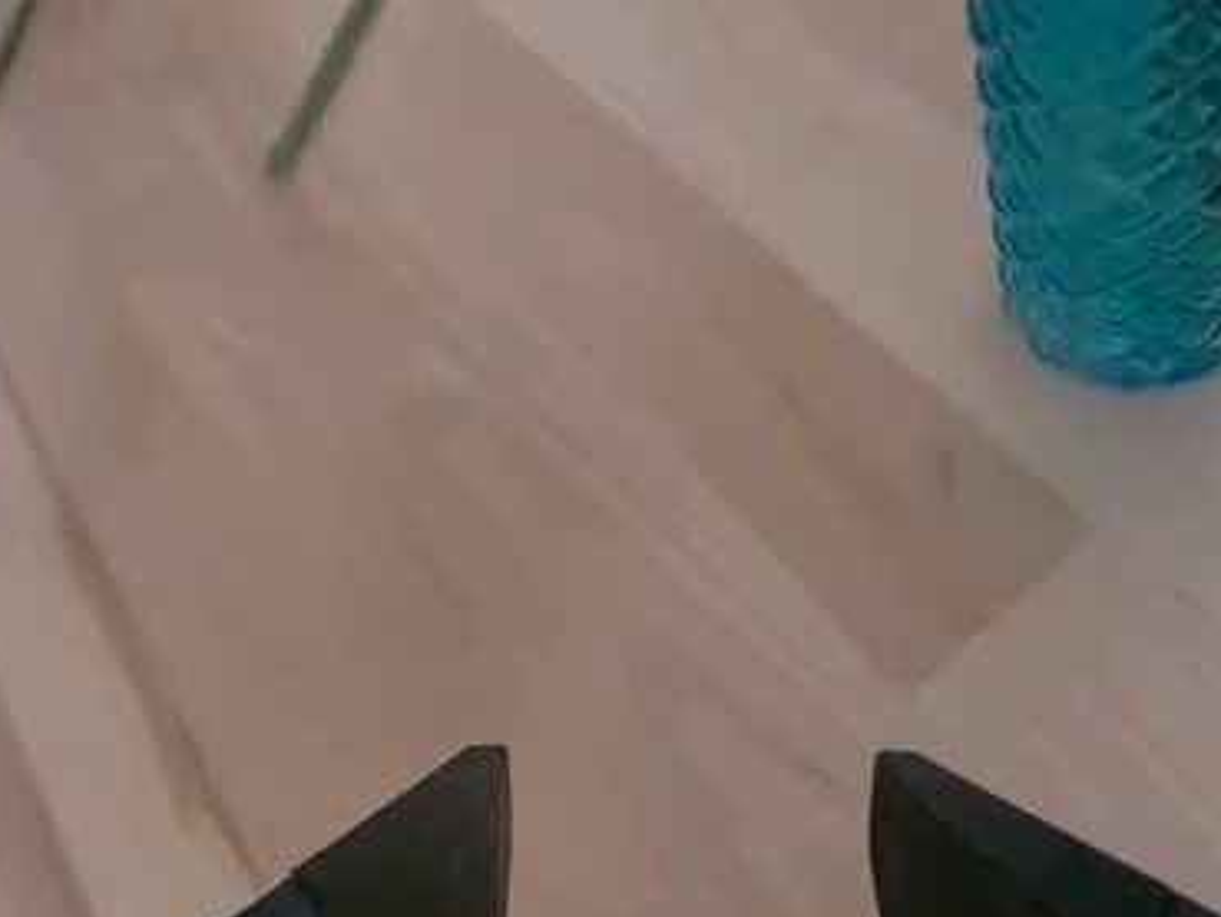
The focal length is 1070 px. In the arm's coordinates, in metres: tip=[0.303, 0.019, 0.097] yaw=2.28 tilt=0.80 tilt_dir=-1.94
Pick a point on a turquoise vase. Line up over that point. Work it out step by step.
Turquoise vase: pixel (1176, 173)
Where the gripper would land: (899, 864)
Error right in the image ≈ 0.059 m
Error up in the image ≈ 0.092 m
Image right, in the arm's axes = (cos(yaw), sin(yaw)) = (cos(2.28), sin(2.28)) = (-0.651, 0.759)
Image up, in the arm's axes = (-sin(yaw), cos(yaw)) = (-0.759, -0.651)
Move = error right * image right + error up * image up = 0.059 * (-0.651, 0.759) + 0.092 * (-0.759, -0.651) = (-0.108, -0.015) m
New position = tip + move = (0.303, 0.019) + (-0.108, -0.015) = (0.195, 0.004) m
Length of the move = sqrt((-0.108)^2 + (-0.015)^2) = 0.109 m
Lined up before moving (within 0.02 m)? 0.109 >= 0.02, so no
